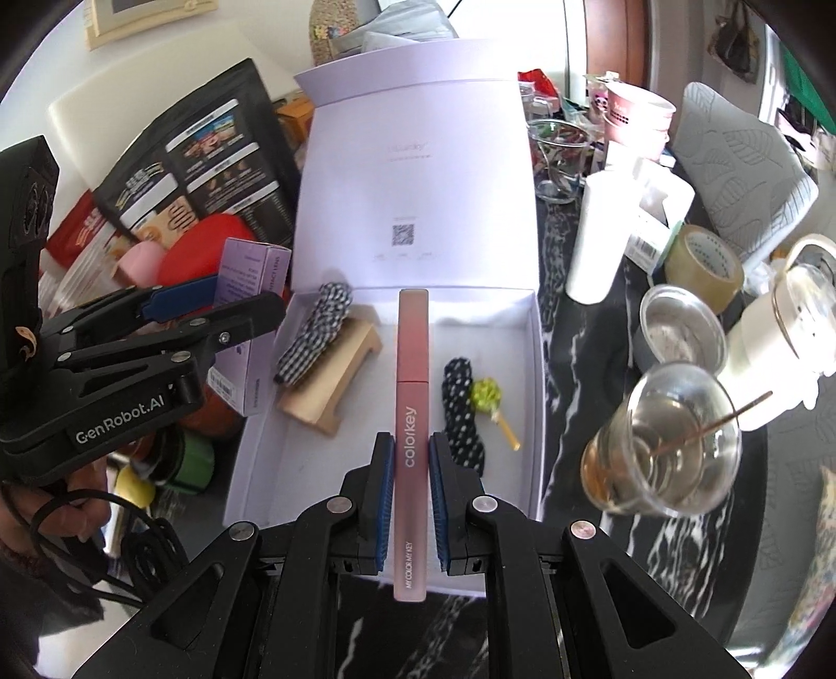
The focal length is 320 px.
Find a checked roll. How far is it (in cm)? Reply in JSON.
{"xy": [314, 329], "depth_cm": 25.4}
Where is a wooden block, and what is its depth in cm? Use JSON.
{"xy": [334, 379], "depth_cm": 25.6}
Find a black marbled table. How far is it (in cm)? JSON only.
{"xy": [575, 335], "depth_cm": 27.6}
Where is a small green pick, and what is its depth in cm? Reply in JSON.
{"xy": [488, 400], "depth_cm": 23.7}
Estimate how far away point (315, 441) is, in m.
0.27
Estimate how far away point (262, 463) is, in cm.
24.6
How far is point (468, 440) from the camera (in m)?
0.23
